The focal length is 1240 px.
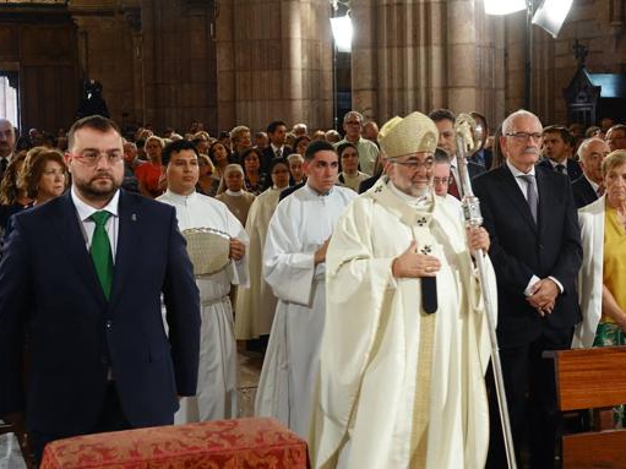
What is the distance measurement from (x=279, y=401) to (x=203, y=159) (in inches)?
141

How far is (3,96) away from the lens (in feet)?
108

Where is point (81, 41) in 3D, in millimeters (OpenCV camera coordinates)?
(-5806, -4854, 30980)

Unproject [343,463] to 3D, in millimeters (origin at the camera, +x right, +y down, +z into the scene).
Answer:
(136, 1014, 5473)

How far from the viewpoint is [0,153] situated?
11.2 meters

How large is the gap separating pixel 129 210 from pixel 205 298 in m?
2.51

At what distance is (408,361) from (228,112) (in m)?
14.9

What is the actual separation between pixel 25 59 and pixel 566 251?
88.2ft

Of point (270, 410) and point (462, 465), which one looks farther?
point (270, 410)

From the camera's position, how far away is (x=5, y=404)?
4.43m

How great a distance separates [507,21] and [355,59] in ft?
22.6

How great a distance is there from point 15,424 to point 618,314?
335cm

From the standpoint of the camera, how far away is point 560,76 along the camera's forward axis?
71.0 ft

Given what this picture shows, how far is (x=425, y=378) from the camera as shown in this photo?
17.3 ft

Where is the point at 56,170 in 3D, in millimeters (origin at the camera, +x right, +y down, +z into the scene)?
(-1454, -362, 7015)

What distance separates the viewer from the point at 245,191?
36.3 ft

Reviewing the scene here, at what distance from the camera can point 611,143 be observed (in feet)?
33.1

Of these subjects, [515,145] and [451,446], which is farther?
[515,145]

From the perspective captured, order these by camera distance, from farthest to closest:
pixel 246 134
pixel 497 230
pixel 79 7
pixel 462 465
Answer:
pixel 79 7 → pixel 246 134 → pixel 497 230 → pixel 462 465

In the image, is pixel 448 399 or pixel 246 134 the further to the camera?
pixel 246 134

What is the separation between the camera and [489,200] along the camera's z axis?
6.32m

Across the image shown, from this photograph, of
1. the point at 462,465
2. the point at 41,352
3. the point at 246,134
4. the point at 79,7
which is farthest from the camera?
the point at 79,7

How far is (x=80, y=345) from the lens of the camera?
433 centimetres
